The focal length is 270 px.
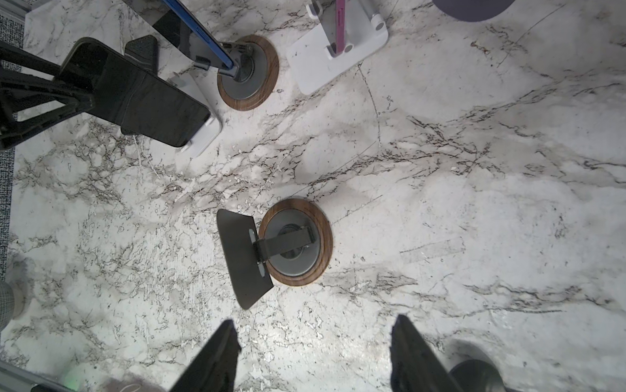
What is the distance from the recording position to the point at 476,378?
9.39 inches

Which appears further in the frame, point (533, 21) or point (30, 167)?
point (30, 167)

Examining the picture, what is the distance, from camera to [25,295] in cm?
51.4

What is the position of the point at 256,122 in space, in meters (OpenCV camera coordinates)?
(-0.075, -0.091, 0.340)

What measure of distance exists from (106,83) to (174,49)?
17.7 centimetres

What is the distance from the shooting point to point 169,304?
380mm

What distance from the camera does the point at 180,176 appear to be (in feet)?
1.254

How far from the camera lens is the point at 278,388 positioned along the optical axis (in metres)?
0.317

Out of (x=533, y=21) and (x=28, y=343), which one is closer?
(x=533, y=21)

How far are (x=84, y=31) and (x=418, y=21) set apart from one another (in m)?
0.603

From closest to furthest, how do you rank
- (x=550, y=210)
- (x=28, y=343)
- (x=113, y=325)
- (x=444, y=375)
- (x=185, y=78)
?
(x=444, y=375) → (x=550, y=210) → (x=185, y=78) → (x=113, y=325) → (x=28, y=343)

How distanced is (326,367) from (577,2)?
39.9 centimetres

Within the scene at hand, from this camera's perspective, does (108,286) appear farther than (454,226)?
Yes

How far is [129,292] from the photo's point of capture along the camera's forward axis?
40.9 cm

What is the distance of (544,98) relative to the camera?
237mm

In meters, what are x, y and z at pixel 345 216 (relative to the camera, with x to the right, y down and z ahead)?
(0.035, 0.020, 0.295)

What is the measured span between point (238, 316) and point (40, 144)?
1.800 feet

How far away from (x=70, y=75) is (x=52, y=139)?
0.396 metres

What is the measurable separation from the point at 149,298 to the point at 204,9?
41.1cm

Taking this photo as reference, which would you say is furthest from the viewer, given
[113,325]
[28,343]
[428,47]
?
[28,343]

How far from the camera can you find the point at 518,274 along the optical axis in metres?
0.241

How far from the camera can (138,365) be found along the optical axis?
0.397 m

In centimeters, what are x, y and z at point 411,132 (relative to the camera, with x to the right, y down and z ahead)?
(10.0, -6.2, 27.4)
